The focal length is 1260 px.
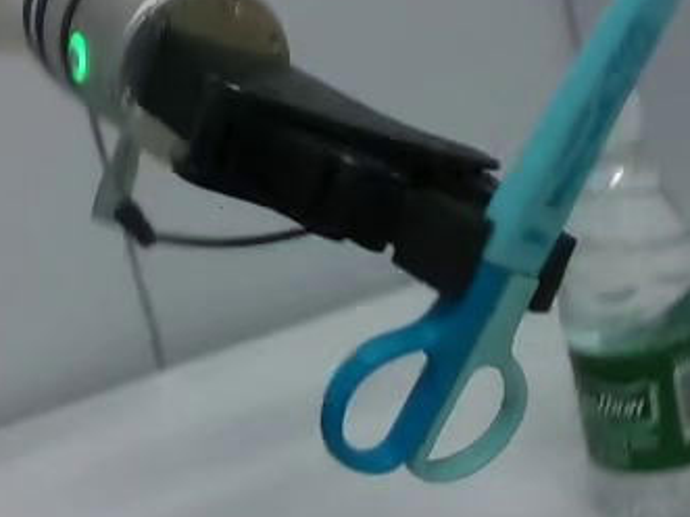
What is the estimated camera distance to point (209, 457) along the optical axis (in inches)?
28.48

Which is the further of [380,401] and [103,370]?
[103,370]

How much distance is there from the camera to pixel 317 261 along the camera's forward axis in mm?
952

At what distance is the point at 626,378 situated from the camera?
50.6 cm

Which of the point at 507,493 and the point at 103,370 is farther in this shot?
the point at 103,370

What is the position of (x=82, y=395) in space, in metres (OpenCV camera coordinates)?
(-0.189, 0.098, 0.917)

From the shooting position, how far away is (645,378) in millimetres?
503

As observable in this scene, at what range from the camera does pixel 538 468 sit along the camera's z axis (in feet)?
2.019

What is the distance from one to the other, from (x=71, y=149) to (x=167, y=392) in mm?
182

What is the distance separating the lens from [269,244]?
3.085ft

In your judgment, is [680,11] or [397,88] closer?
[680,11]

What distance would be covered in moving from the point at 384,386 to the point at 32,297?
279mm

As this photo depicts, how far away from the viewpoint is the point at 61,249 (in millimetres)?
889

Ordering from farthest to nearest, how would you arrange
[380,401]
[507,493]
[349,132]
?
[380,401] > [507,493] > [349,132]

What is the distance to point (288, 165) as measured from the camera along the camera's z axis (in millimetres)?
344

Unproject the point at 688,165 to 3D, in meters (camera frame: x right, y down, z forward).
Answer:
(0.235, -0.063, 0.858)

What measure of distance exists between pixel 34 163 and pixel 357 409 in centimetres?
29.9

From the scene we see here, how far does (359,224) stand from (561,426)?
34.5 centimetres

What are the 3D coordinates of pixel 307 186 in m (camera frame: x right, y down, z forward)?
(-0.010, -0.020, 0.342)

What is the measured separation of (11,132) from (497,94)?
0.353 m

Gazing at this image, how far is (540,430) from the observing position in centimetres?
65.4

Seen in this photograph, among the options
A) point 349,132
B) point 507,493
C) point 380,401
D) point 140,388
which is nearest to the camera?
point 349,132

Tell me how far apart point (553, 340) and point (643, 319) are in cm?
27.2
